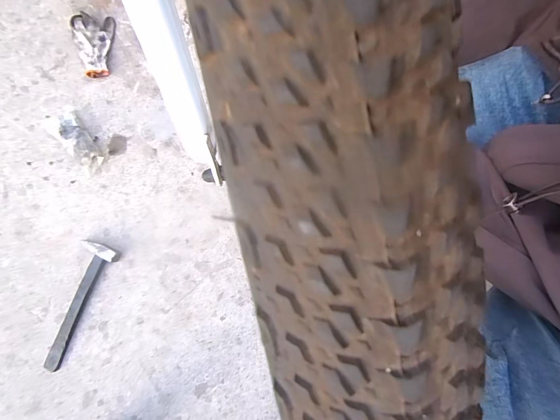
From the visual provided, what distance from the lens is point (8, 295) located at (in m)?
0.658

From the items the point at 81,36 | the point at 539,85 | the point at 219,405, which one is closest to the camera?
the point at 539,85

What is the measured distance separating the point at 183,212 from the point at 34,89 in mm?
469

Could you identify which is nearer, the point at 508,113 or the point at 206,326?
the point at 508,113

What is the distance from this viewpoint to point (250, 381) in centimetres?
64.4

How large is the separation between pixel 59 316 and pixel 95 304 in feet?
0.254

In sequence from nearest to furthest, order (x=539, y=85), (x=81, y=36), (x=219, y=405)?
(x=539, y=85)
(x=219, y=405)
(x=81, y=36)

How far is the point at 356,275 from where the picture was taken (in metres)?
0.123

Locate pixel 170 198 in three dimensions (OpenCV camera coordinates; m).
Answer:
(-0.245, -0.026, 0.703)

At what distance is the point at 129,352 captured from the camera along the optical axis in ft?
2.129

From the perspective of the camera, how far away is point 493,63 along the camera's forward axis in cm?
42.3

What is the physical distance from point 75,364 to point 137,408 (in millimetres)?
156

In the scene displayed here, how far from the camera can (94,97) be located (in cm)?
73.9

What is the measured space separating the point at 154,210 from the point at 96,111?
282 mm

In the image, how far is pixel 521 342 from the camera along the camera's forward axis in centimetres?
25.3

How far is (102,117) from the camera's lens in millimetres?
735

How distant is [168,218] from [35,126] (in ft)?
1.252

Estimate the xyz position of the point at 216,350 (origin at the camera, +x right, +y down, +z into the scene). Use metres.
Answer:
(-0.133, 0.294, 0.657)

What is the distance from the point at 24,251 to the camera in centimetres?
67.5

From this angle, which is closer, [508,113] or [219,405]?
[508,113]

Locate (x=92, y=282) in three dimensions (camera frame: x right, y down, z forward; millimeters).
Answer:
(-395, 152, 660)

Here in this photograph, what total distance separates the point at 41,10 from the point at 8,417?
3.009 feet

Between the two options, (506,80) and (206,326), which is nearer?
(506,80)
